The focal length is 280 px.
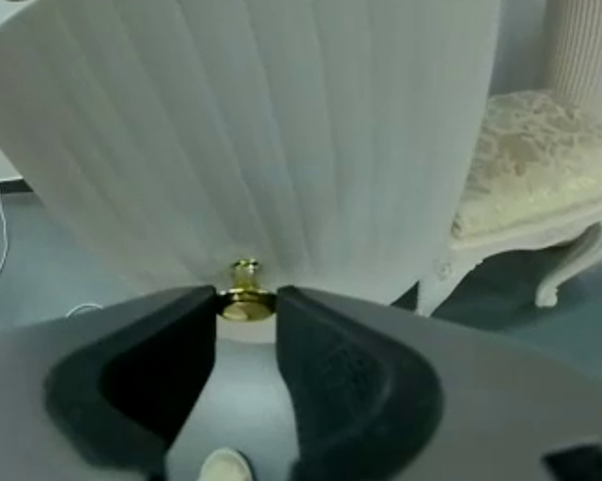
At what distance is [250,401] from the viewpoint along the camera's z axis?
68.6 centimetres

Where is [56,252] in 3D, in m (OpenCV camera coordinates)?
(-0.941, 0.116, 0.887)

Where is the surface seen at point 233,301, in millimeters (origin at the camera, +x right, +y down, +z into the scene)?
(-25, 24, 112)

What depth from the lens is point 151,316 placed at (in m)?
0.08

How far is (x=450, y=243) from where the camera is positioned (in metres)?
0.33

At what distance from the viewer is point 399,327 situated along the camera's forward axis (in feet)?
0.27

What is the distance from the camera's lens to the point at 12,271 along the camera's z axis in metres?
0.82

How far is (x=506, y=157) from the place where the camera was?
0.34 m

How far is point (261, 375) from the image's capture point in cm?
70.3

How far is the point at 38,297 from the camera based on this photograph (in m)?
0.78

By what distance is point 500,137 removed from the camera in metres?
0.37
